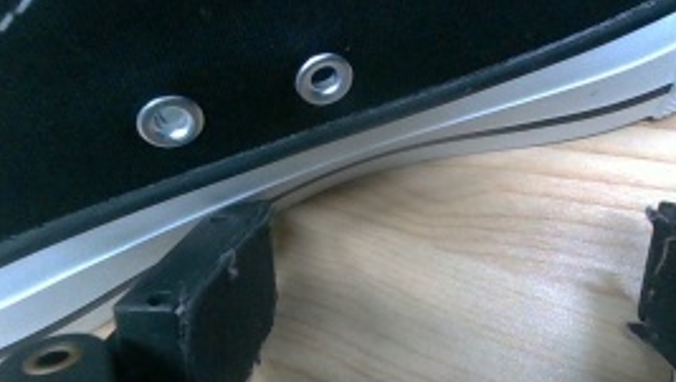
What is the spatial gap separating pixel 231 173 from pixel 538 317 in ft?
0.203

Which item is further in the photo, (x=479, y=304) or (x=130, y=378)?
(x=479, y=304)

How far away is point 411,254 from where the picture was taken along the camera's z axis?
110 millimetres

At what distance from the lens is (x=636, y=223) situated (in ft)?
0.353

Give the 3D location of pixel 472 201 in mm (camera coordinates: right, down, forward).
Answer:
(29, 2, 115)

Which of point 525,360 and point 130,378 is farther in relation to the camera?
point 525,360

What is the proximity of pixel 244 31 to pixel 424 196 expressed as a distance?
0.058 m

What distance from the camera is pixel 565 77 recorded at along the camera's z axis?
9.6 centimetres

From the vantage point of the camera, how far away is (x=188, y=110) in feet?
0.252

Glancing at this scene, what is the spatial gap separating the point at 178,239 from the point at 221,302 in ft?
0.062

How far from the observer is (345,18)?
76mm

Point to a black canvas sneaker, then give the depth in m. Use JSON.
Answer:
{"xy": [251, 51], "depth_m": 0.074}

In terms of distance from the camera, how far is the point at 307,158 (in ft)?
0.282

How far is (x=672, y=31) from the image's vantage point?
0.312 feet

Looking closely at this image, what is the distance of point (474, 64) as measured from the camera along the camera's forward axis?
0.088 meters

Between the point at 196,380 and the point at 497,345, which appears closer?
the point at 196,380

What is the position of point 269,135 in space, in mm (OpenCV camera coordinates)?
(-10, -8, 84)
